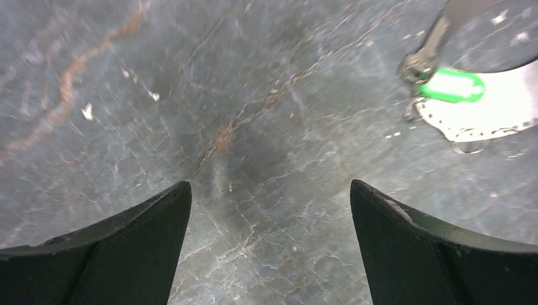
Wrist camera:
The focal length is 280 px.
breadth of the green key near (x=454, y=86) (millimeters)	24
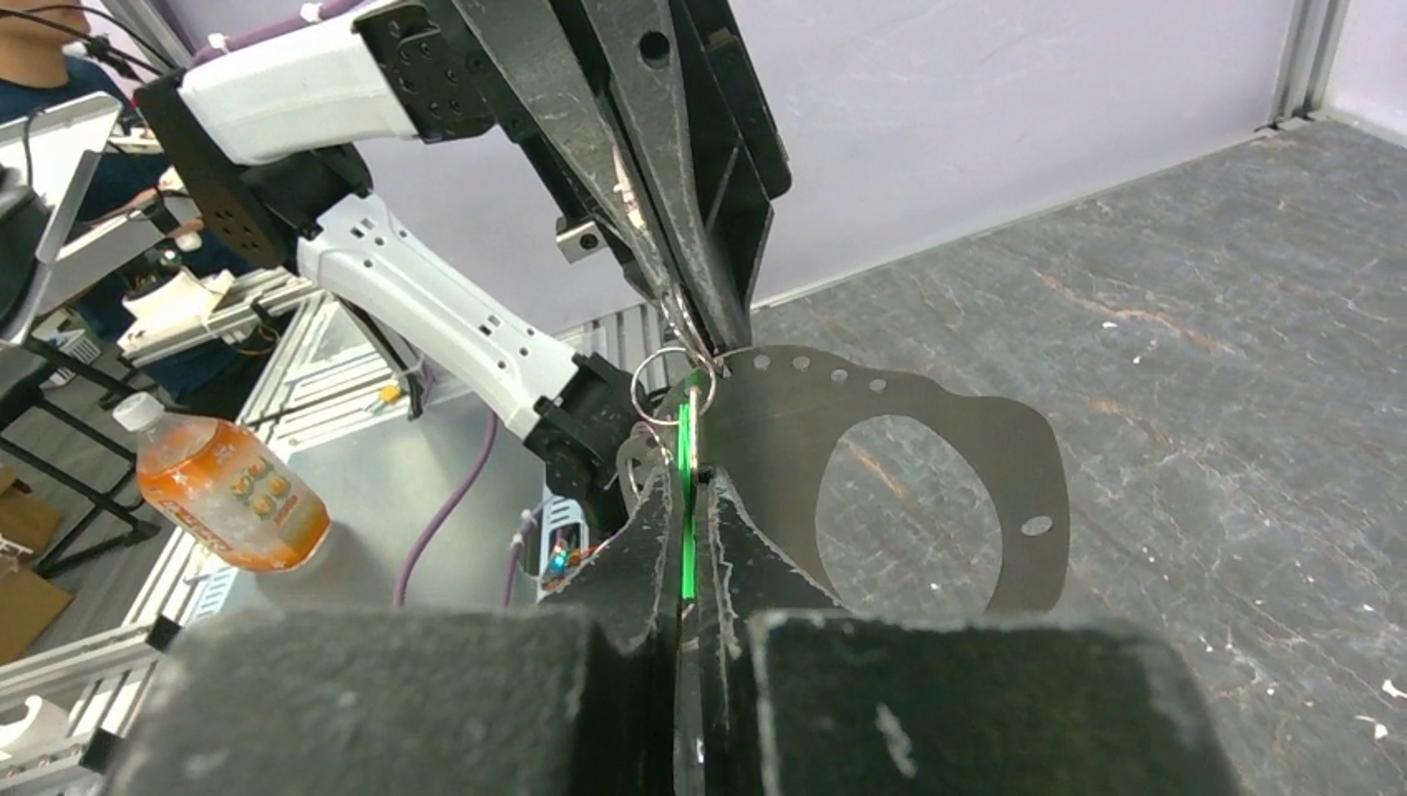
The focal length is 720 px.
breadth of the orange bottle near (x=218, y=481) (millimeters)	97
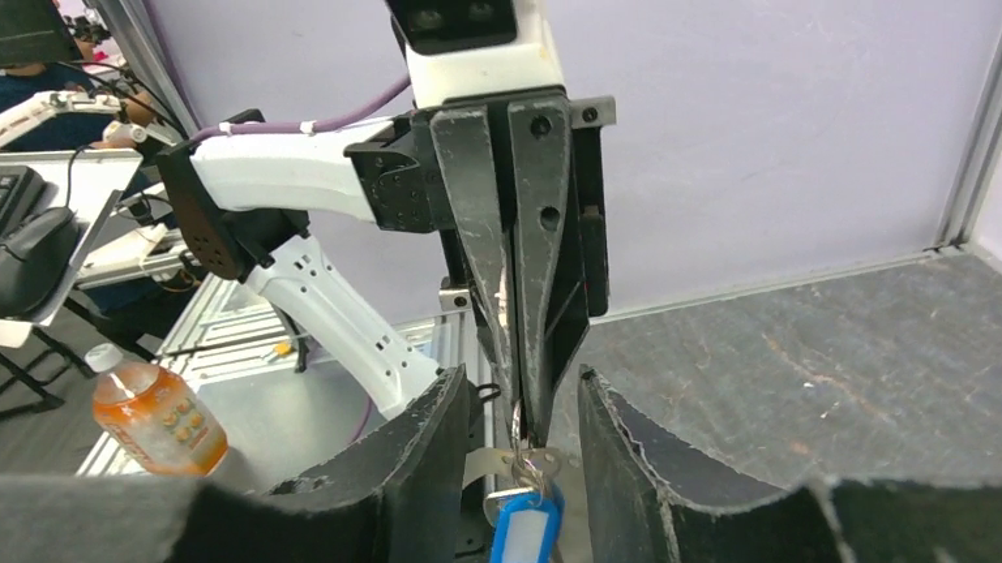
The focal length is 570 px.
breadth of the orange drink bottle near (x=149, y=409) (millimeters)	95
